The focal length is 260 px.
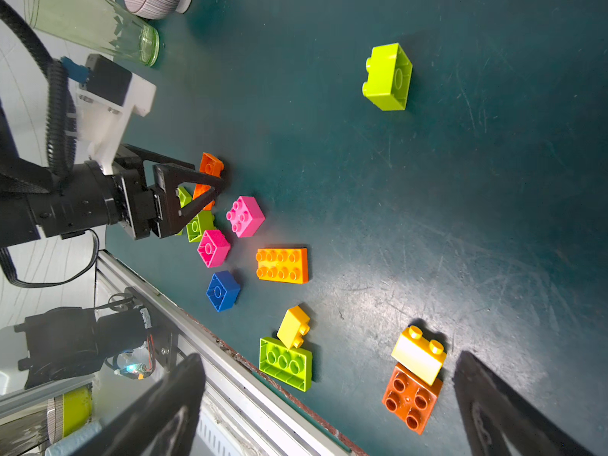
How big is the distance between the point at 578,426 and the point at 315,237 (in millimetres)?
209

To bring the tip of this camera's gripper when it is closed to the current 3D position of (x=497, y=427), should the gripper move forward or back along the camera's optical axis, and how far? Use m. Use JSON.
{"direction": "back", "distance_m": 0.024}

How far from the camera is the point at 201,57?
378 mm

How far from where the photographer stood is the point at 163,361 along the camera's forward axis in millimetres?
439

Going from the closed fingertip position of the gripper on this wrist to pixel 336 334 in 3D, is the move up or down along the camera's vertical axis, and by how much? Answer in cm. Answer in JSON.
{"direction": "down", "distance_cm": 4.4}

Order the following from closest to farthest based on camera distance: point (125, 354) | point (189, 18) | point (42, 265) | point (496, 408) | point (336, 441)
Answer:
point (496, 408) → point (336, 441) → point (189, 18) → point (125, 354) → point (42, 265)

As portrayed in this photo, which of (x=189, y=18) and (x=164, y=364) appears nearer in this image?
(x=189, y=18)

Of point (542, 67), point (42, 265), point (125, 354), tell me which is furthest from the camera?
point (42, 265)

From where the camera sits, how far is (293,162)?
0.267 metres

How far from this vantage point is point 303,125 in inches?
10.21

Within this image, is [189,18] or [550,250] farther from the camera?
[189,18]

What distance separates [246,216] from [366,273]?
0.471ft

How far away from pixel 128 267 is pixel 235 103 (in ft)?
1.480

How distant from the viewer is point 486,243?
16.0 centimetres

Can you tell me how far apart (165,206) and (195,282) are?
0.153 meters

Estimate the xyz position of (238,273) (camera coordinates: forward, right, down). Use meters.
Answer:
(0.330, -0.080, 0.052)

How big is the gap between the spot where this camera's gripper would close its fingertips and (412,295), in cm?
12.2

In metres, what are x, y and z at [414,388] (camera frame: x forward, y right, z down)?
(0.176, 0.078, 0.105)

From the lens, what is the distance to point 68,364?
373 mm

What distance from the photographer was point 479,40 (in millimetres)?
160

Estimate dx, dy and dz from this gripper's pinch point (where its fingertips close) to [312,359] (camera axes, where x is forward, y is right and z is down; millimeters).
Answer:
(156, 0, 70)

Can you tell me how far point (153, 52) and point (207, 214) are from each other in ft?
1.021

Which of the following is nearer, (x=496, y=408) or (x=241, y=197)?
(x=496, y=408)

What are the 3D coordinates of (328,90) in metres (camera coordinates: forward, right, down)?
(0.238, 0.025, -0.121)

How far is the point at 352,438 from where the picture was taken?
0.229 m

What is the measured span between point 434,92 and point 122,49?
1.627 feet

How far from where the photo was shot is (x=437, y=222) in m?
0.180
